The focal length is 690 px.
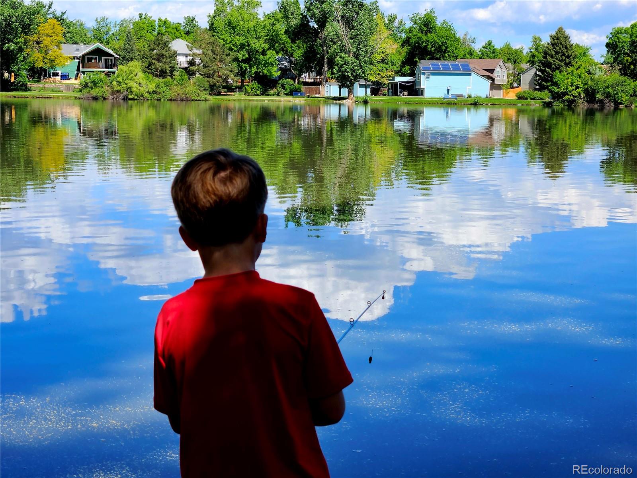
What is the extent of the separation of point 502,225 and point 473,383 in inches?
238

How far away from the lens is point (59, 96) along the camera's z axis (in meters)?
66.7

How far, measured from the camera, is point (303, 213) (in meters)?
11.5

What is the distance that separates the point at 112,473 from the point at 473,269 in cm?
526

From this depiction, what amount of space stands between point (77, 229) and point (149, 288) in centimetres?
331

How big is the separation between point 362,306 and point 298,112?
44409mm

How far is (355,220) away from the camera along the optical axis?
1103cm

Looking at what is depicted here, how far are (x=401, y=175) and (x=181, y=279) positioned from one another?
9938mm

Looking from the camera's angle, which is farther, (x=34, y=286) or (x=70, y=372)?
(x=34, y=286)

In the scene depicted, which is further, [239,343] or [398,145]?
[398,145]

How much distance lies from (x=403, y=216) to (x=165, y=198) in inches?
177

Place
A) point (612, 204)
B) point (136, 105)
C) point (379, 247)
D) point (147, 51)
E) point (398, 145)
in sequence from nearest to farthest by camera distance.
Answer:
1. point (379, 247)
2. point (612, 204)
3. point (398, 145)
4. point (136, 105)
5. point (147, 51)

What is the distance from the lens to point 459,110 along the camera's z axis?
63312 millimetres

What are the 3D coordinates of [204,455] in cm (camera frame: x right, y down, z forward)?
(-31, 58, 185)

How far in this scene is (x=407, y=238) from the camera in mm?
9758

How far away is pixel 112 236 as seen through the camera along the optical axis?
381 inches

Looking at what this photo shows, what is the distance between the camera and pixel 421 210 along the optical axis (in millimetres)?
11938

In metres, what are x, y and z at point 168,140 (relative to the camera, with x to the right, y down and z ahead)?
(-5.19, -3.40, 23.94)

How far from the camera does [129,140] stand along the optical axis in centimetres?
2403

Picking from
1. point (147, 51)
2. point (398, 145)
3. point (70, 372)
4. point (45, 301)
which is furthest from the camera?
point (147, 51)

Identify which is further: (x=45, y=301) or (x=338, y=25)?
(x=338, y=25)

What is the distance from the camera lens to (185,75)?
73125mm

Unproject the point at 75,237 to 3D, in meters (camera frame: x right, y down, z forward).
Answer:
(-3.38, -0.02, 9.62)
